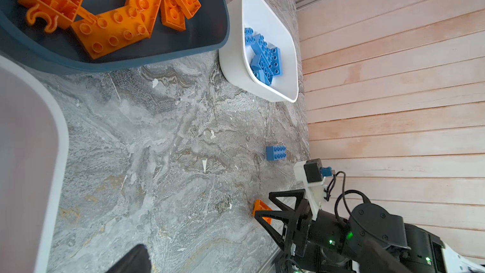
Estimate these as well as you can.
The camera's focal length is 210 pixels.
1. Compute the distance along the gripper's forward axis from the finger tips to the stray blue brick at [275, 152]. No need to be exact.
368 mm
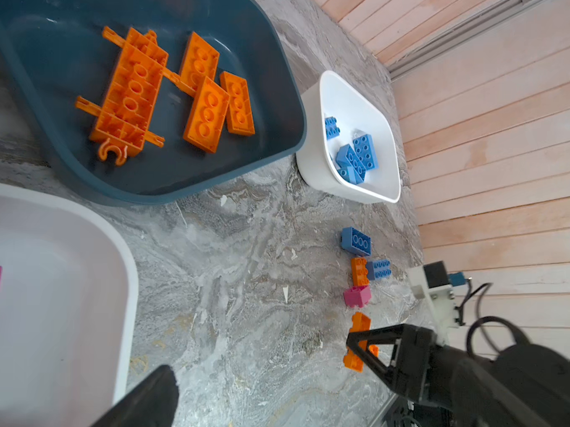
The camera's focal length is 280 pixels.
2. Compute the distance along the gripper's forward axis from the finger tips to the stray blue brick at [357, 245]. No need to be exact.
341 mm
